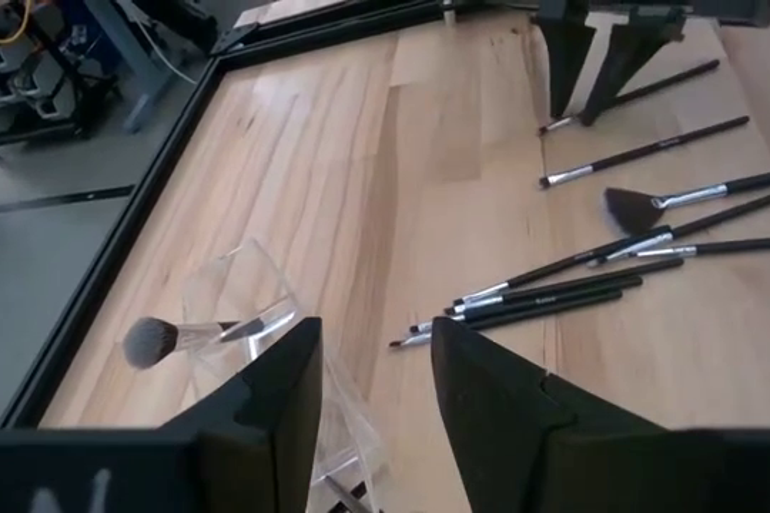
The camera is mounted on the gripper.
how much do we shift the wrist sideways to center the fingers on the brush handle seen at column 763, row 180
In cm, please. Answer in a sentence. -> I'd say 25 centimeters right.
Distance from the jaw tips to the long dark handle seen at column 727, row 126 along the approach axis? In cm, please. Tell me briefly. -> Around 23 centimeters forward.
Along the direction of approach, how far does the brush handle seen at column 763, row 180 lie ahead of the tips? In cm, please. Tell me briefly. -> Still 19 centimeters.
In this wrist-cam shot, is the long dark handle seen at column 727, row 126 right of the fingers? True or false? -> True.
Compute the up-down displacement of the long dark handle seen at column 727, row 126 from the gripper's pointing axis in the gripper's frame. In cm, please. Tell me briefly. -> Looks like 4 centimeters up.
